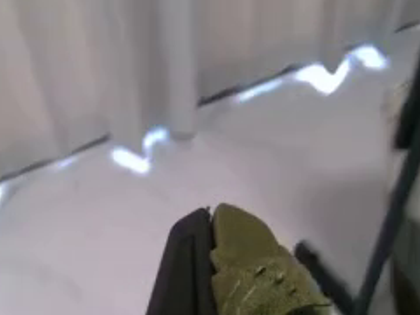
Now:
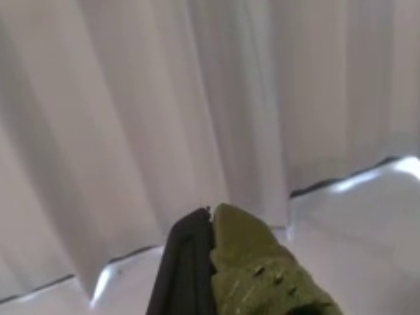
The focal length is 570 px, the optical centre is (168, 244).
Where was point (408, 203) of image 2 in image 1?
[312, 110]
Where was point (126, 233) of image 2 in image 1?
[19, 146]
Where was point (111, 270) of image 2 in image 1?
[3, 188]
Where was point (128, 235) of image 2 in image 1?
[21, 148]
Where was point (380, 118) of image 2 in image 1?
[285, 20]
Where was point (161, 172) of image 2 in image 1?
[59, 70]
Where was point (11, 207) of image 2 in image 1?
out of view
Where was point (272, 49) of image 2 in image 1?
out of view
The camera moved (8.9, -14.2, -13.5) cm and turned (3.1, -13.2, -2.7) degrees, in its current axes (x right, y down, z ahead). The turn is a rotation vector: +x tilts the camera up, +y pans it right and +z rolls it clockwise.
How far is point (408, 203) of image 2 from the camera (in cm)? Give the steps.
Same point in image 1: (312, 110)
Lens distortion: small
Without the rotation = (312, 110) rotated by (-3.1, 13.2, 2.7) degrees = (467, 142)
Parallax in y = 142 - 203 = -61 px
Pixels from centre = 142 - 244 = -102 px
Depth = (focal length × move down - pixels from centre × move ahead) / parallax = (570 × (-14.2) - (-102) × (-13.5)) / (-61) = (-8094 - 1377) / (-61) = -9471 / (-61) = 155.3 cm
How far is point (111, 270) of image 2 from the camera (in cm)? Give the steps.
Same point in image 1: (3, 188)
Lens distortion: small
Without the rotation = (3, 188) rotated by (-3.1, 13.2, 2.7) degrees = (141, 216)
Parallax in y = 216 - 270 = -54 px
Pixels from centre = 216 - 244 = -28 px
Depth = (focal length × move down - pixels from centre × move ahead) / parallax = (570 × (-14.2) - (-28) × (-13.5)) / (-54) = (-8094 - 378) / (-54) = -8472 / (-54) = 156.9 cm
